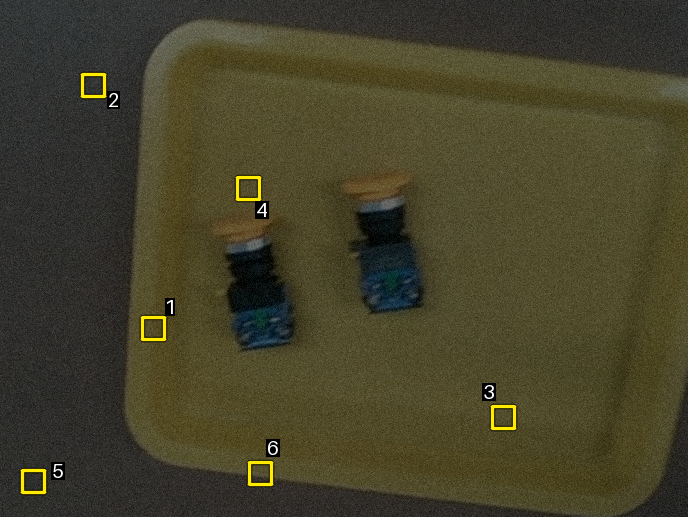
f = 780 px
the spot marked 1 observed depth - 46.9 centimeters
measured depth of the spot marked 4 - 47.6 centimeters
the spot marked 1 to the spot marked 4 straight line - 10.3 centimeters
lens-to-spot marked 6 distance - 48.2 centimeters
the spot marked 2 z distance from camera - 46.9 centimeters
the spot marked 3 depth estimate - 49.6 centimeters
